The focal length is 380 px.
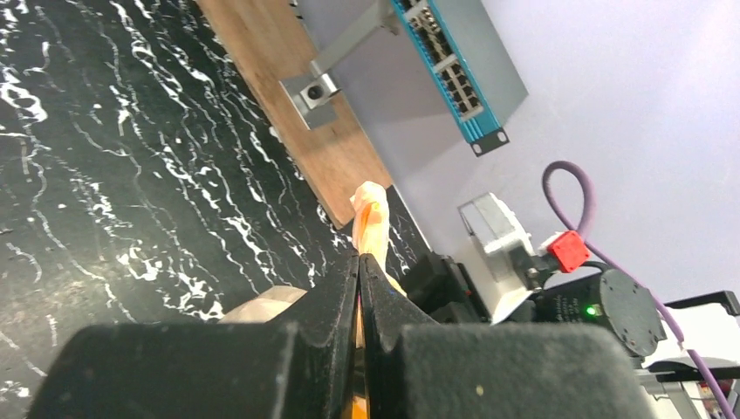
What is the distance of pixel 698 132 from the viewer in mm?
589

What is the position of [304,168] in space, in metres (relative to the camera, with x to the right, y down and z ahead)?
(-0.097, -0.073, 0.624)

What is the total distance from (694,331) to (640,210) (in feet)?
1.177

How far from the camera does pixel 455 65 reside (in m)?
0.429

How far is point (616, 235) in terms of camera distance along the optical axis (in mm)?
709

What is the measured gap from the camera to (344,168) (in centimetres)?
70.0

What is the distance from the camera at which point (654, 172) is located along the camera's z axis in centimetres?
63.9

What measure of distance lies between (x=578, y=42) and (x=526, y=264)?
1.885 feet

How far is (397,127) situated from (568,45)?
13.84 inches

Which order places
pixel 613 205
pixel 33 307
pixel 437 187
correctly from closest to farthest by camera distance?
pixel 33 307, pixel 613 205, pixel 437 187

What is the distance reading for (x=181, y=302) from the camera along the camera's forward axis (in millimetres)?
411

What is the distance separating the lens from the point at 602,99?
2.078ft

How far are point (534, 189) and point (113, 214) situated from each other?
69.9 cm

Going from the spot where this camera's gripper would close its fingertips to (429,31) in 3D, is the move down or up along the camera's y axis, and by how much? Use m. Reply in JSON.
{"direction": "up", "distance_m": 0.222}

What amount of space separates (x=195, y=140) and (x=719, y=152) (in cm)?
78.7

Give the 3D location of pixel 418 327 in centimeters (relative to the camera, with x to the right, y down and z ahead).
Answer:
(0.5, 1.1, 3.5)

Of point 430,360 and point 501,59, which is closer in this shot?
point 430,360

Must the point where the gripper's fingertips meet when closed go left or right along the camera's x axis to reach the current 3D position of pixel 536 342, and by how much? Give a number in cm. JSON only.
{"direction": "right", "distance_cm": 1.7}

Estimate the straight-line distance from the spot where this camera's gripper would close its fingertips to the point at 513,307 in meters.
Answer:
0.134

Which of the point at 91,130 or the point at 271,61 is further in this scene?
the point at 271,61

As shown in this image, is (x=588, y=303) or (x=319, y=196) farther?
(x=319, y=196)

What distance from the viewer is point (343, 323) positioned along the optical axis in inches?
3.19

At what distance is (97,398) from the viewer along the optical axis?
0.029m

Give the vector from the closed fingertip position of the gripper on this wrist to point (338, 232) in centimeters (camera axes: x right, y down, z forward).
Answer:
(-4.0, 1.5, 49.3)

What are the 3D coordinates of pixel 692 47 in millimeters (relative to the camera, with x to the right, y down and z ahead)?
(491, -247, 555)

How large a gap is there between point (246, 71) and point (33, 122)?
305 millimetres

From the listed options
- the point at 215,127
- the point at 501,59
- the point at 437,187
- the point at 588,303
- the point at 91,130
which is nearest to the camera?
the point at 588,303
